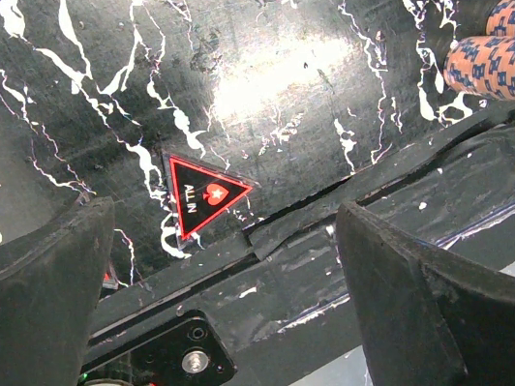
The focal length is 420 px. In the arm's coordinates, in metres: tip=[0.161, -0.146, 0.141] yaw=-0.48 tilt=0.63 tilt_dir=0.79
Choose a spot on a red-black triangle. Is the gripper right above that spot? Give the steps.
Red-black triangle: pixel (210, 192)
Spot straight below the gripper: (184, 132)
Error right in the picture: about 0.015 m
Error up in the picture: about -0.040 m
Picture right, in the arm's axes = (cos(yaw), sin(yaw)) = (cos(-0.48), sin(-0.48)) = (0.887, -0.462)
Picture up, in the arm's axes = (-sin(yaw), cos(yaw)) = (0.462, 0.887)
Move = error right * picture right + error up * picture up = 0.015 * (0.887, -0.462) + (-0.040) * (0.462, 0.887) = (-0.005, -0.042) m
Goal = tip + move = (0.161, -0.146) + (-0.005, -0.042) = (0.156, -0.188) m
Length of the move = sqrt((-0.005)^2 + (-0.042)^2) = 0.042 m
Lined up (within 0.02 m)? 0.042 >= 0.02, so no
